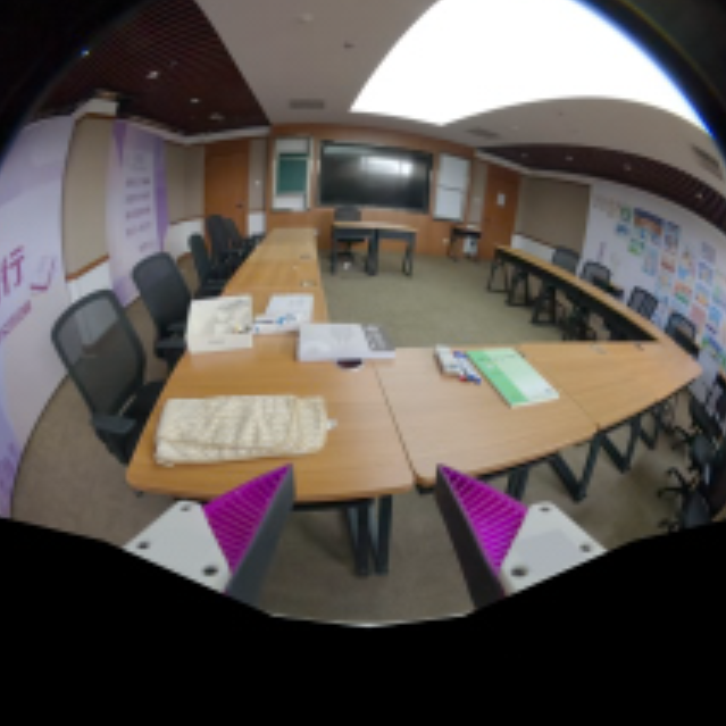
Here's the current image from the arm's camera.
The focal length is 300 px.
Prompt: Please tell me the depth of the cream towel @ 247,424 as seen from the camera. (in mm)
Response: 568 millimetres

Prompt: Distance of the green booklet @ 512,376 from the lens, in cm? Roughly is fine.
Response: 85 centimetres

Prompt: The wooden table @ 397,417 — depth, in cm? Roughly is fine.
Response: 67 centimetres

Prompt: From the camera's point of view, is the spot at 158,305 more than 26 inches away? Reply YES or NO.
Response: YES

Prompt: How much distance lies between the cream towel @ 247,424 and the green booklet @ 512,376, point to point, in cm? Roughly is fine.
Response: 76 centimetres

